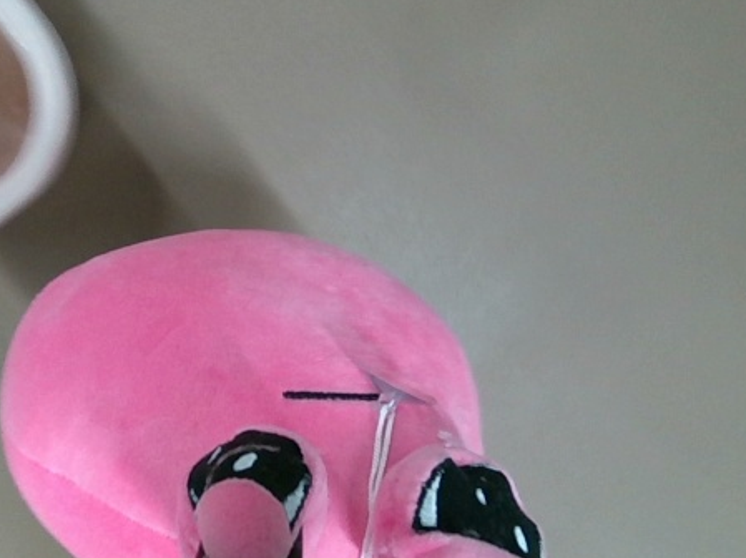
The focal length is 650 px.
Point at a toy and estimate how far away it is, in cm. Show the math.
Location: (228, 392)
Edge pixels: (22, 494), (479, 427)
Span in the image = √((479 - 22)² + (494 - 427)²) = 462 px
True span ≈ 15.2 cm
Depth = focal length · true span / span in the image = 650 · 15.2 / 462 = 21.4 cm
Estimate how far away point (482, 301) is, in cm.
49.9
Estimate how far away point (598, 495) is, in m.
0.559
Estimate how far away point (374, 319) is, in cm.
22.1
